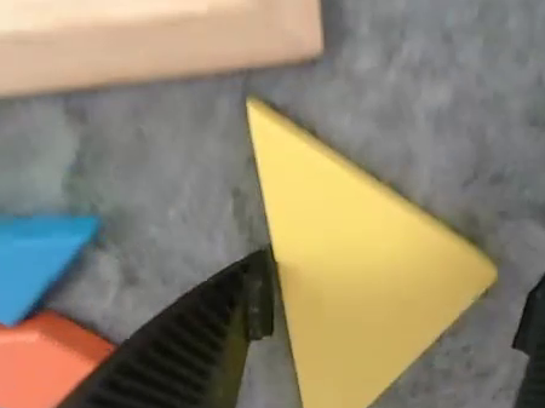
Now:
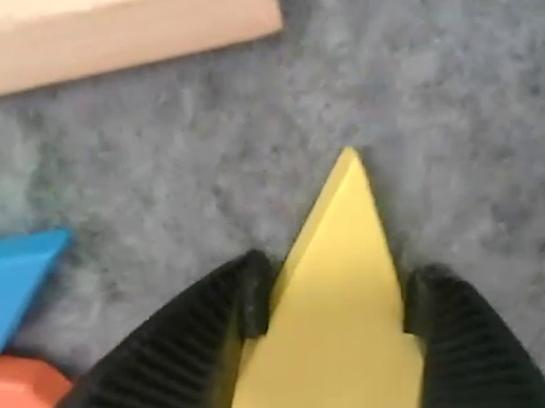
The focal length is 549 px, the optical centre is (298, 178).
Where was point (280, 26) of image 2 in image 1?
[319, 48]
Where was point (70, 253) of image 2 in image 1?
[96, 237]
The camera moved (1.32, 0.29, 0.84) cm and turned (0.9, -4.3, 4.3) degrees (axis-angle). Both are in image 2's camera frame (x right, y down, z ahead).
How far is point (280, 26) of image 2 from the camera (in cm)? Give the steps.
Same point in image 1: (319, 48)
Lens distortion: small
With the camera's turn undone = (319, 48) rotated by (-0.9, 4.3, -4.3) degrees = (351, 54)
Parallax in x = 351 - 280 = 71 px
Pixels from centre = 351 - 298 = 53 px
Depth = (focal length × move right - pixels from centre × move ahead) / parallax = (549 × 1.32 - 53 × 0.84) / 71 = (724.68 - 44.52) / 71 = 680.16 / 71 = 9.6 cm
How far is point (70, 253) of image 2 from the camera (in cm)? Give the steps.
Same point in image 1: (96, 237)
Lens distortion: small
With the camera's turn undone = (96, 237) rotated by (-0.9, 4.3, -4.3) degrees = (146, 257)
Parallax in x = 146 - 70 = 76 px
Pixels from centre = 146 - 298 = -152 px
Depth = (focal length × move right - pixels from centre × move ahead) / parallax = (549 × 1.32 - (-152) × 0.84) / 76 = (724.68 - (-127.68)) / 76 = 852.36 / 76 = 11.2 cm
